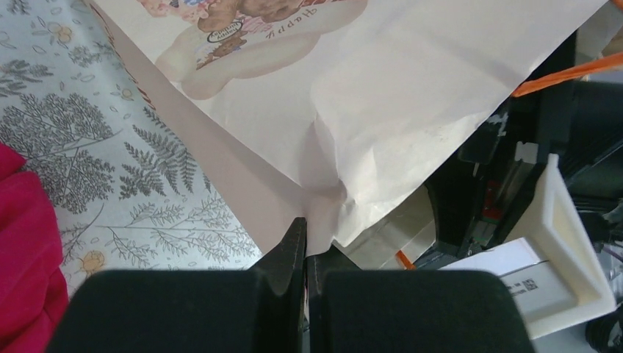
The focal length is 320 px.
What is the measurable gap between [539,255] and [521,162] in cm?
3.4

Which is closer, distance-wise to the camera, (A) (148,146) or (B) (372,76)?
(B) (372,76)

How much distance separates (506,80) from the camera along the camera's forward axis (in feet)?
0.34

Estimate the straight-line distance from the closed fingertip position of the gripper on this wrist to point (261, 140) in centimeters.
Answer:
4.6

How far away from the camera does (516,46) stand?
0.11m

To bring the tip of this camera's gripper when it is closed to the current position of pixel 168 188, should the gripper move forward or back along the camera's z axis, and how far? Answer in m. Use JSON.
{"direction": "forward", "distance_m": 0.166}

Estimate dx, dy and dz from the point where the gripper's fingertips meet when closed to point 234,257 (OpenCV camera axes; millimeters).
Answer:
(-84, 67, 198)

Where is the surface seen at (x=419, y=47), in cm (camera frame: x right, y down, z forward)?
(4.1, -5.1, 12.0)

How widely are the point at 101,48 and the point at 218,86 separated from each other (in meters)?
0.22

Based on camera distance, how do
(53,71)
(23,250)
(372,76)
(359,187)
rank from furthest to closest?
(53,71), (23,250), (372,76), (359,187)

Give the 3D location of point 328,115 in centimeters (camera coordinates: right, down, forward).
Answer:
(0.5, -2.2, 11.0)

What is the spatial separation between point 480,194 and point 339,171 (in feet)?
0.30

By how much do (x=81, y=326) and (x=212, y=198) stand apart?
0.31 metres

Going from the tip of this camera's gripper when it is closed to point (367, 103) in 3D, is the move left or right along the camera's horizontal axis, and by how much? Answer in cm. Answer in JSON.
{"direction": "right", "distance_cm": 2.1}

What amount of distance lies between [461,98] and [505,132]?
5.4cm

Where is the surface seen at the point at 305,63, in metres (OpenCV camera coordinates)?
(-0.003, -0.049, 0.132)

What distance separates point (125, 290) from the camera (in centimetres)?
3.3

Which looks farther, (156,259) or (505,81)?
(156,259)

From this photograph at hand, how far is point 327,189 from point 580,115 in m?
0.11

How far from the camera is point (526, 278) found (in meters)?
0.10

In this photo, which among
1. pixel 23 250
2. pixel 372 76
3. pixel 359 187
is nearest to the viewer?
pixel 359 187

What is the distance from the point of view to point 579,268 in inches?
3.56

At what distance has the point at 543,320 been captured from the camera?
89 millimetres

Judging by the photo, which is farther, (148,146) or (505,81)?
(148,146)

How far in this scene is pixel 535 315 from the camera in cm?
9.0

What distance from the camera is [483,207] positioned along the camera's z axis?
14.6 centimetres

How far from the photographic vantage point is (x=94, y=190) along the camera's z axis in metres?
0.29
